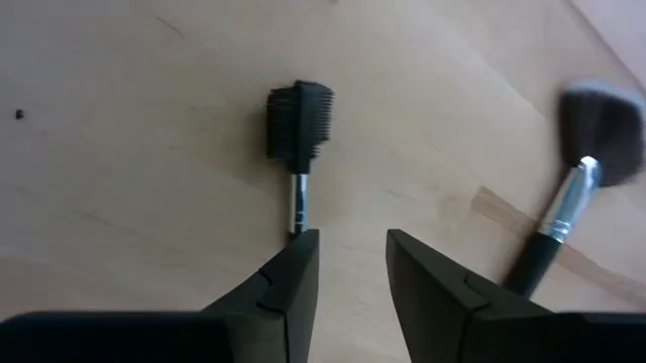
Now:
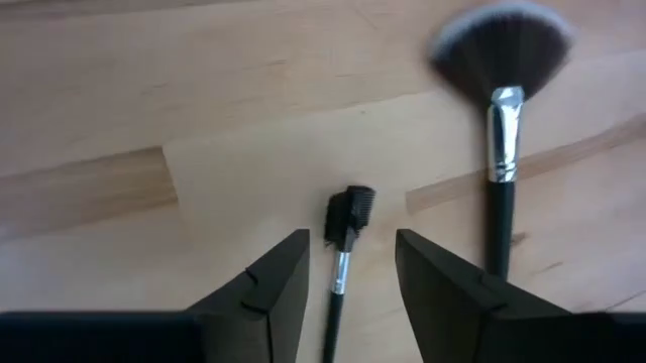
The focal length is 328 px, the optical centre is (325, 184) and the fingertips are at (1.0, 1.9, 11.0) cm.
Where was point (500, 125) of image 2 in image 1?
[577, 188]
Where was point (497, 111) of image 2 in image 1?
[582, 174]
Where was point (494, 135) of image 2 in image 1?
[564, 195]
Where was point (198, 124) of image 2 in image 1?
out of view
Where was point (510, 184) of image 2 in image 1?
[555, 247]
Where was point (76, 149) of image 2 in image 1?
out of view
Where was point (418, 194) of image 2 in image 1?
[487, 196]
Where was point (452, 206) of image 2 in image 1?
[500, 231]
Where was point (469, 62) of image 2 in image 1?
[581, 119]
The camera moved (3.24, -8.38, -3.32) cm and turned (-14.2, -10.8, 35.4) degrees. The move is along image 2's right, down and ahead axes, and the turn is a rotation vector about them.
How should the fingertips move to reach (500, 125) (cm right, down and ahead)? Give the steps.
Same point in image 1: (577, 188)
Lens distortion: small
Without the rotation = (577, 188) rotated by (14.2, 10.8, -35.4) degrees = (634, -114)
Disparity in y = -114 - 125 = -239 px
Pixels from centre = -114 - 184 = -298 px
Depth = (focal length × move down - pixels from centre × move ahead) / disparity = (328 × (-8.38) - (-298) × (-3.32)) / (-239) = (-2748.64 - 989.36) / (-239) = -3738 / (-239) = 15.6 cm
Right of the camera = (x - centre x) × depth / focal length = (500 - 325) × 15.6 / 328 = 8.3 cm
Down from the camera = (y - centre y) × depth / focal length = (125 - 184) × 15.6 / 328 = -2.8 cm
From the fingertips = (right, down, depth) - fingertips = (8.3, -2.8, 15.6) - (1.0, 1.9, 11.0) = (7.3, -4.7, 4.6) cm
Between the fingers? no
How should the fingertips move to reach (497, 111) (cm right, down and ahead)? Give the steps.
Same point in image 1: (582, 174)
Lens distortion: small
Without the rotation = (582, 174) rotated by (14.2, 10.8, -35.4) degrees = (633, -137)
Disparity in y = -137 - 111 = -248 px
Pixels from centre = -137 - 184 = -321 px
Depth = (focal length × move down - pixels from centre × move ahead) / disparity = (328 × (-8.38) - (-321) × (-3.32)) / (-248) = (-2748.64 - 1065.72) / (-248) = -3814.36 / (-248) = 15.4 cm
Right of the camera = (x - centre x) × depth / focal length = (497 - 325) × 15.4 / 328 = 8.1 cm
Down from the camera = (y - centre y) × depth / focal length = (111 - 184) × 15.4 / 328 = -3.4 cm
From the fingertips = (right, down, depth) - fingertips = (8.1, -3.4, 15.4) - (1.0, 1.9, 11.0) = (7.1, -5.3, 4.4) cm
Between the fingers? no
